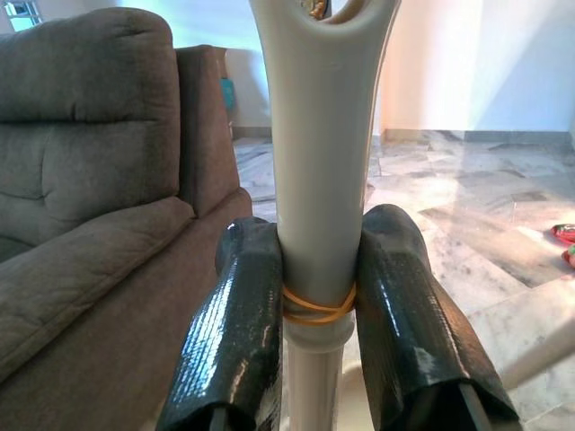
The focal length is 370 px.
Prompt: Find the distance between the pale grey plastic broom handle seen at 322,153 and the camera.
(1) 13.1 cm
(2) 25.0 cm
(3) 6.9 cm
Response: 3

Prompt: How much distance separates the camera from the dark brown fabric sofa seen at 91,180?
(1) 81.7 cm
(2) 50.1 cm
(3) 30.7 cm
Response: 1

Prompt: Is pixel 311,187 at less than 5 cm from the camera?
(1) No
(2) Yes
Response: 1

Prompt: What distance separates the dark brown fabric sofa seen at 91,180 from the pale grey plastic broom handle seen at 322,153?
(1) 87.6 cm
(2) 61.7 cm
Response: 1

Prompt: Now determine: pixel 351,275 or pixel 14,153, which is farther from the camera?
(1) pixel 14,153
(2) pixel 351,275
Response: 1

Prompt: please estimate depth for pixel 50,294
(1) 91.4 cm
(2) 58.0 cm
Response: 2

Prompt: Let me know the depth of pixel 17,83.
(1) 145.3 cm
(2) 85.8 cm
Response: 2

